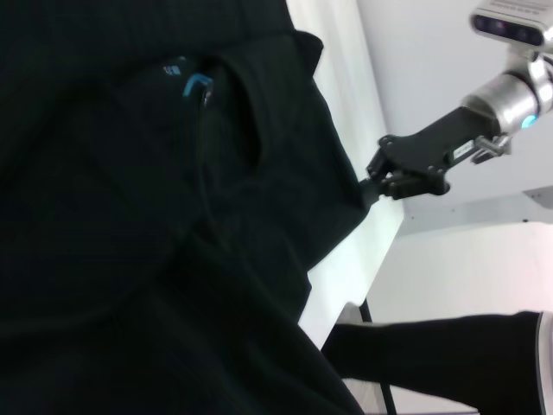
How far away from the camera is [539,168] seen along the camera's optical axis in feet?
2.739

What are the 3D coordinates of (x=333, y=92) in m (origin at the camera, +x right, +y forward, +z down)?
(0.071, 0.598, -0.133)

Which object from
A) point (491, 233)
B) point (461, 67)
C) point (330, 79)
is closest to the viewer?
point (330, 79)

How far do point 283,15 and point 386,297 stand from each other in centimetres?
162.1

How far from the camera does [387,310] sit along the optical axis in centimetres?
200.2

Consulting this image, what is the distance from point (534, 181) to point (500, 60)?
205 millimetres

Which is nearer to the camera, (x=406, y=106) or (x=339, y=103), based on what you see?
(x=339, y=103)

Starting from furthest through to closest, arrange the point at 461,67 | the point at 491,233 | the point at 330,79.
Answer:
the point at 491,233 > the point at 461,67 > the point at 330,79

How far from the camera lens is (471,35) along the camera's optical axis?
0.779m

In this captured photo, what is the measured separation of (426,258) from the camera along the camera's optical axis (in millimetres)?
1867

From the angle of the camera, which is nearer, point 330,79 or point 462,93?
point 330,79

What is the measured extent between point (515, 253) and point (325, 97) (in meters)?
1.429

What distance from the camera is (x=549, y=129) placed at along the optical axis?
0.813 m

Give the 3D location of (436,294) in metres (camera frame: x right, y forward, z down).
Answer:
(0.598, 1.908, 0.304)

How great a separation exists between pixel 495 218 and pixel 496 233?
2.35 inches

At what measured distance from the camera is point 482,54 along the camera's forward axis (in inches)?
30.93

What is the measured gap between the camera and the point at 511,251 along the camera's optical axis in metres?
1.761

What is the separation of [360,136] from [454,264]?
4.257 feet

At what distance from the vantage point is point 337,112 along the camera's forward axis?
59.7cm

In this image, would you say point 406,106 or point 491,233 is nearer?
point 406,106

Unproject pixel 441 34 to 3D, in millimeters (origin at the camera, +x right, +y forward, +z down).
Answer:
(254, 793, -263)

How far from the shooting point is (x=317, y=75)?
0.568 m

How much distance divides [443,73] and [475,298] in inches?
49.69
